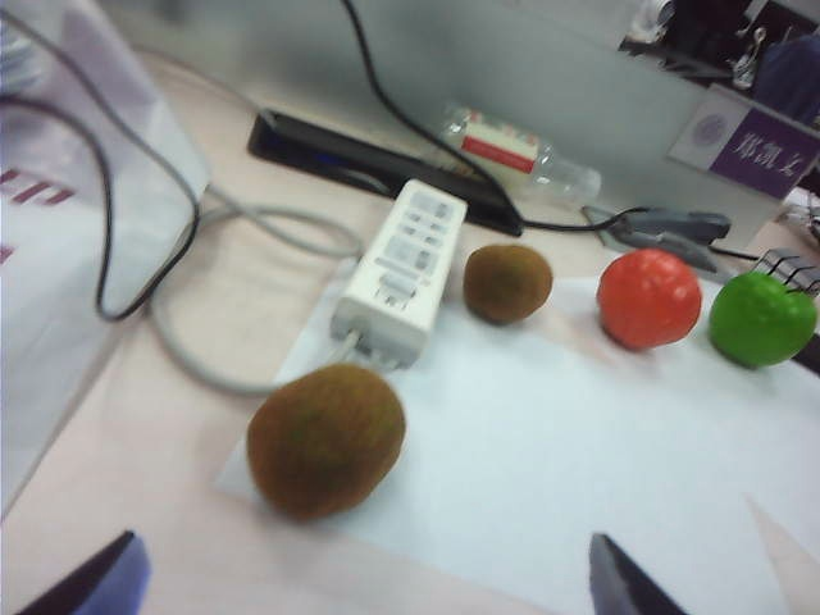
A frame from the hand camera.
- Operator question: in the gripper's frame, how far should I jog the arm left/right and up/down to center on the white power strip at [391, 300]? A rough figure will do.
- Left 10 mm; down 79 mm
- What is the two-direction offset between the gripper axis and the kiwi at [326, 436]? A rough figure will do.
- Left 29 mm; down 74 mm
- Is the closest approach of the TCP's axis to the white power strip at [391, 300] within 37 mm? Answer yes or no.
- No
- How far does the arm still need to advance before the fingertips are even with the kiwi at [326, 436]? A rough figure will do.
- Roughly 109 mm
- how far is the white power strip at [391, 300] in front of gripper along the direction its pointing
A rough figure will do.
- Roughly 231 mm
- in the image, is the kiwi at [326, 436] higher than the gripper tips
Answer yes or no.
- Yes
